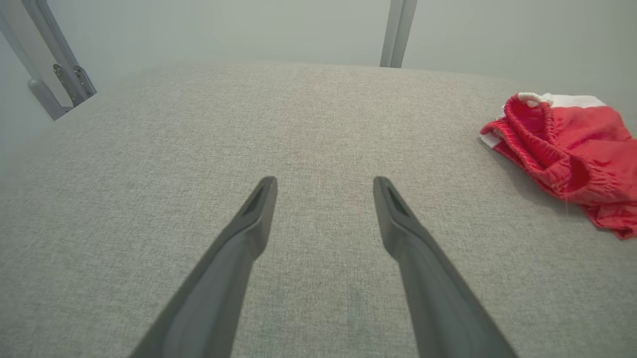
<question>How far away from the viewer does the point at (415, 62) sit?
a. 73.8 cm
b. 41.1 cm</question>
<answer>a</answer>
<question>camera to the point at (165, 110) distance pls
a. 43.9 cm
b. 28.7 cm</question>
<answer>b</answer>
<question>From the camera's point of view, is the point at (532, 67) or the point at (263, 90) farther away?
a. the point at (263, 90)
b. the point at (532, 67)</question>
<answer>b</answer>
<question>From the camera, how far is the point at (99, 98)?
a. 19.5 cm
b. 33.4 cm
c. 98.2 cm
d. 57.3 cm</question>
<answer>b</answer>
